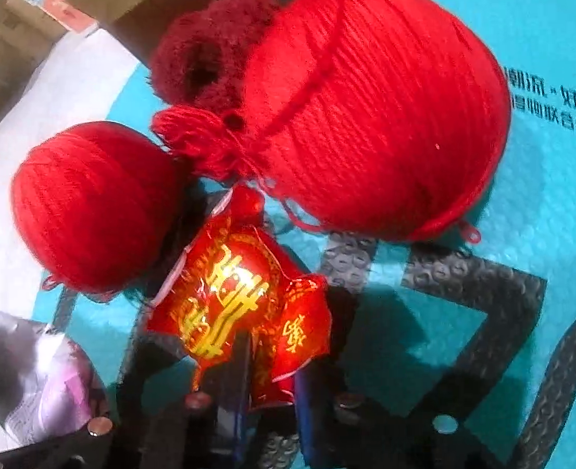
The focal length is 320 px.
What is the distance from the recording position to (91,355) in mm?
189

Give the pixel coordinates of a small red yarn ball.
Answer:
[96, 205]

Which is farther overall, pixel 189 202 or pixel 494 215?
pixel 189 202

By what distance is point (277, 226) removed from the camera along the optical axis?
6.54 inches

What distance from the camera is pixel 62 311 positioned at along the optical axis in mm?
213

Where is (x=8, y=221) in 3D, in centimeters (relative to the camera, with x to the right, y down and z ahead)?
(-41.0, -2.7, 33.9)

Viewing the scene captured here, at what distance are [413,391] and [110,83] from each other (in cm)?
40.5

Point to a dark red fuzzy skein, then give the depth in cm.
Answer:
[210,49], 15.3 cm

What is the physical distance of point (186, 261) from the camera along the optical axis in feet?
0.46

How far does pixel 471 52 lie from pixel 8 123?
0.90 meters

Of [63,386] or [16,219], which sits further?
[16,219]

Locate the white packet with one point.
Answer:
(38, 377)

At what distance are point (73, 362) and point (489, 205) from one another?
0.20m

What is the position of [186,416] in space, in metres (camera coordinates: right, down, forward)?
(-0.025, 0.046, 0.069)

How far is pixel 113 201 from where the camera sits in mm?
130

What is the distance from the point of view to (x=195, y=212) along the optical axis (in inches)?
7.39

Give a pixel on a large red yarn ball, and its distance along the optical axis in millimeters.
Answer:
(377, 102), 68 millimeters

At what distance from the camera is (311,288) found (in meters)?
0.12

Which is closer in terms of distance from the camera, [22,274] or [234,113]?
[234,113]

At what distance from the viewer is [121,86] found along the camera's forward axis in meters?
0.29

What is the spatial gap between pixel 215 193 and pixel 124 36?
13.1cm
